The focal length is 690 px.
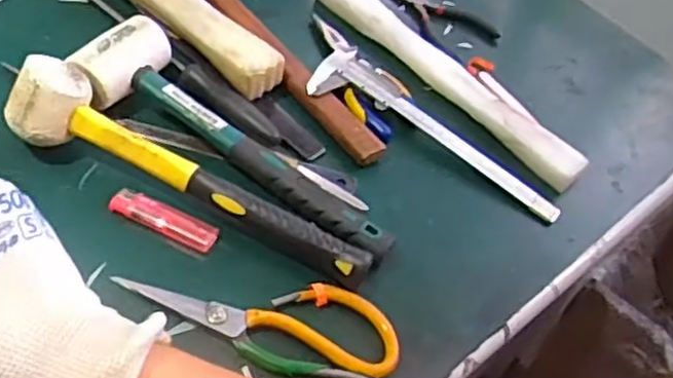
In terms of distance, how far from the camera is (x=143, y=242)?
0.487m

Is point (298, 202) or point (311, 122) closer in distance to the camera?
point (298, 202)

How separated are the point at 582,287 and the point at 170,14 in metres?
0.637

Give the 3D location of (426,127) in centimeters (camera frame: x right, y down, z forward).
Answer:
(7.5, -5.0, 57.0)

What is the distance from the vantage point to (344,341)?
0.462m

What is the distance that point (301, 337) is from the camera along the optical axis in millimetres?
450

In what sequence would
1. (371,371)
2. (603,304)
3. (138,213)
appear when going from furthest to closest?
(603,304) → (138,213) → (371,371)

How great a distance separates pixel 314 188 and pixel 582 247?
21.1 centimetres

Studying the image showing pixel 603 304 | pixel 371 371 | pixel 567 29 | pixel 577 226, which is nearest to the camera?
pixel 371 371

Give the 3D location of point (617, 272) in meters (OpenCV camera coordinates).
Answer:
(0.379, 0.113, 0.935)

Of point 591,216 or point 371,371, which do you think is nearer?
point 371,371

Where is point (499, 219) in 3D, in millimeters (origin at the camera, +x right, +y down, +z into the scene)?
(129, 24, 545)

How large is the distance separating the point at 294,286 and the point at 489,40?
331 millimetres

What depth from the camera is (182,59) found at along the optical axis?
0.581 meters

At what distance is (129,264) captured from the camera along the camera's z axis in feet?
1.554

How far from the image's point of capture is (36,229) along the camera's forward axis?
27.3cm

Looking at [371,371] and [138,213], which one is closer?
[371,371]

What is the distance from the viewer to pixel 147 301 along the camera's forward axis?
449mm

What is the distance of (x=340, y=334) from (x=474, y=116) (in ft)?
0.767

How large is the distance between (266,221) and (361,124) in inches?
5.00

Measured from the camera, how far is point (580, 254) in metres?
0.530

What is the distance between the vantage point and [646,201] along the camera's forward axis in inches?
22.25

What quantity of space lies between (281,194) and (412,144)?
12.5cm
